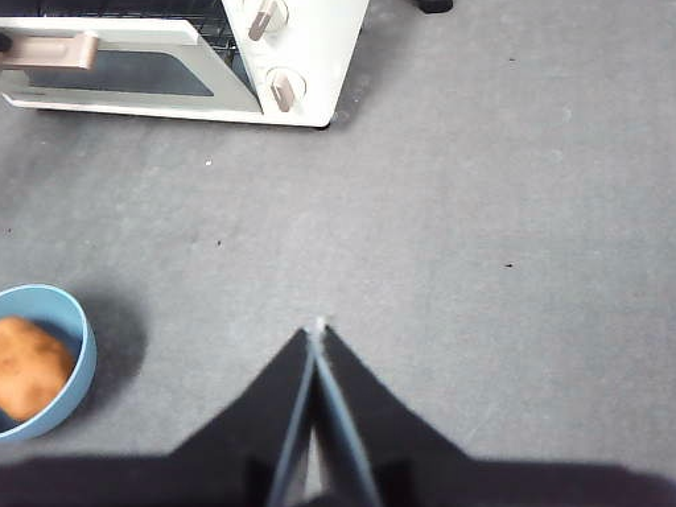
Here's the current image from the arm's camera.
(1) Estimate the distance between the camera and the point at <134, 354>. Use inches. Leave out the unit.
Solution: 18.9
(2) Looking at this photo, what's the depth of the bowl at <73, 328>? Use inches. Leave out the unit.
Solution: 18.6
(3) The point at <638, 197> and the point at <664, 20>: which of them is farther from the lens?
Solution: point at <664, 20>
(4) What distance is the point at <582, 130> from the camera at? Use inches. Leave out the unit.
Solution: 21.5
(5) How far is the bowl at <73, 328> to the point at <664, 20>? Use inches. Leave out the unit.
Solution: 24.9
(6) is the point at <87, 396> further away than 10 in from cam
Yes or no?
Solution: Yes.
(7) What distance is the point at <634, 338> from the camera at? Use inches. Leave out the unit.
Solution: 17.2
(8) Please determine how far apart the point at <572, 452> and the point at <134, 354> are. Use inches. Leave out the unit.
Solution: 13.0
